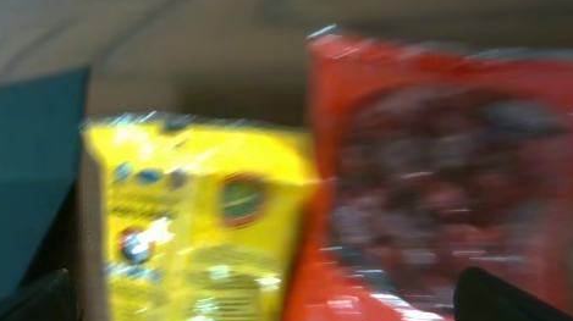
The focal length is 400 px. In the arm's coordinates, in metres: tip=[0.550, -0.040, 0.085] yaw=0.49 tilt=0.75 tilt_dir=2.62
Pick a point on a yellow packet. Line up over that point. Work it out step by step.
Yellow packet: at (205, 181)
Going straight down, the gripper lands at: (331, 275)
Gap right in the image ~ -0.054 m
Gap up in the image ~ 0.038 m
Image right, in the arm's axes = (cos(yaw), sin(yaw)) = (cos(0.49), sin(0.49)) = (0.882, 0.471)
Image up, in the arm's axes = (-sin(yaw), cos(yaw)) = (-0.471, 0.882)
Move = gap right * image right + gap up * image up = -0.054 * (0.882, 0.471) + 0.038 * (-0.471, 0.882) = (-0.066, 0.008) m
Target = tip + move = (0.550, -0.040) + (-0.066, 0.008) = (0.484, -0.032) m
Distance to move = sqrt((-0.066)**2 + 0.008**2) = 0.066 m
Lined up already (within 0.02 m)? 0.066 >= 0.02, so no
